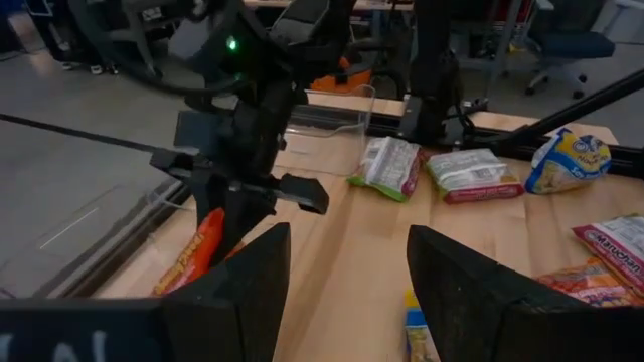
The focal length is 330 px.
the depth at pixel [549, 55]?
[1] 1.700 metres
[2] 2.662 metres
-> 2
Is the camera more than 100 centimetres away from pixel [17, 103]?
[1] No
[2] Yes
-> 2
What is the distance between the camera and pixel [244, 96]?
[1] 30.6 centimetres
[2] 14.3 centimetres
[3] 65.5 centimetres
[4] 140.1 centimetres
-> 1
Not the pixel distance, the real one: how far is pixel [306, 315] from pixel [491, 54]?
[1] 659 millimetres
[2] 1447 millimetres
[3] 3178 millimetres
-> 3
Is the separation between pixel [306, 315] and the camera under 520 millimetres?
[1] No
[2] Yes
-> 2
